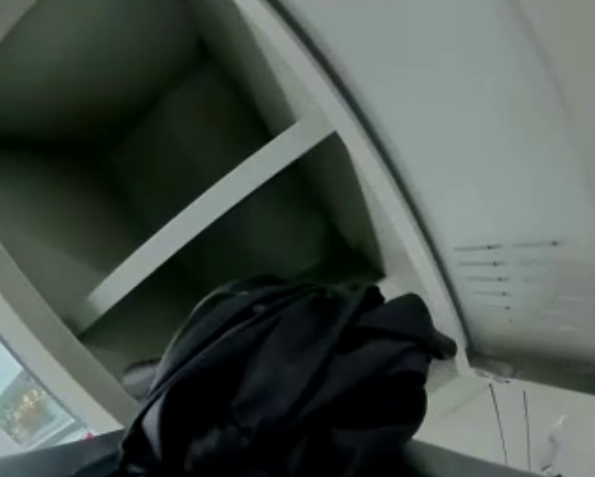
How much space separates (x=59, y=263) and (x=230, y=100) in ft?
1.313

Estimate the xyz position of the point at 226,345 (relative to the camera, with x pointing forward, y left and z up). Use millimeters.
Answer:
(70, 18, -29)

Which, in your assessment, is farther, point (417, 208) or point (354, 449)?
point (417, 208)

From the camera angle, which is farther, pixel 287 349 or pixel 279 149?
pixel 279 149

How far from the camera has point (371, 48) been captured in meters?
0.114

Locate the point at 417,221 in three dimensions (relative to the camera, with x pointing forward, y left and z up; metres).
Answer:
(0.161, -0.068, 0.011)

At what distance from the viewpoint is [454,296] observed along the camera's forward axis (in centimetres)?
17.3

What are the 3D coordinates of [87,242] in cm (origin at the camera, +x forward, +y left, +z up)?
(29.1, 25.4, 0.2)

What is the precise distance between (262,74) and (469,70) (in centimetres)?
23.4

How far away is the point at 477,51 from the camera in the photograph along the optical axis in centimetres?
8.8

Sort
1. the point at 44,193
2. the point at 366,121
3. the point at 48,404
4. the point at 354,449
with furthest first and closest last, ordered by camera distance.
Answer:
the point at 48,404 → the point at 44,193 → the point at 366,121 → the point at 354,449

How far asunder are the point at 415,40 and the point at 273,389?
131 millimetres

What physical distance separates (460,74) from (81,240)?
0.372 meters

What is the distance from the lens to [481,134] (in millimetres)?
105

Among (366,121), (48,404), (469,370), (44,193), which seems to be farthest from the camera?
(48,404)

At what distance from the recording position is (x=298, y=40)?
0.433ft

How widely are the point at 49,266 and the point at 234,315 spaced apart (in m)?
0.254

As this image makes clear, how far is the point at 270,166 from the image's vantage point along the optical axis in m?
0.199

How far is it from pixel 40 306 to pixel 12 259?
4.8cm

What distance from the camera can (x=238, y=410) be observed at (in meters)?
0.064

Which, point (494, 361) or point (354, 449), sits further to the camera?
point (494, 361)

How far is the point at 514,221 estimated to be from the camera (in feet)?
0.375

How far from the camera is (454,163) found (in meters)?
0.123
